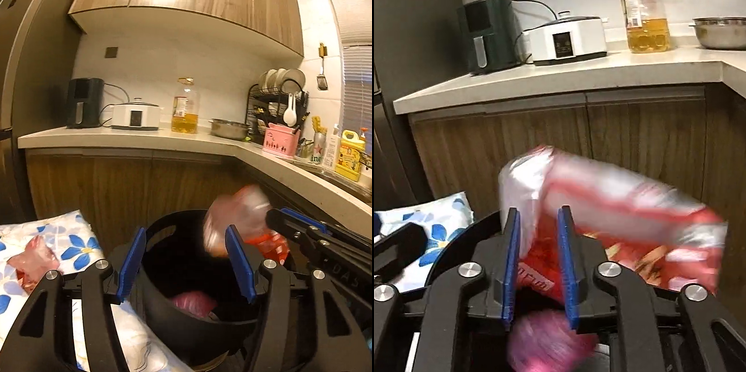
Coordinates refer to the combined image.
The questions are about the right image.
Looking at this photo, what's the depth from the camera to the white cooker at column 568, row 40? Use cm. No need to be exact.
80
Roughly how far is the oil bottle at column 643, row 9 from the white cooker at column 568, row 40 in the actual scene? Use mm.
282
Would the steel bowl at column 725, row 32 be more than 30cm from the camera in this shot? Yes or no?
yes
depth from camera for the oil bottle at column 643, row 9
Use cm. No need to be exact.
77
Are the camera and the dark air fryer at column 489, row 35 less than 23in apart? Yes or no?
no
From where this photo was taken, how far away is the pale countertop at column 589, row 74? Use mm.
612
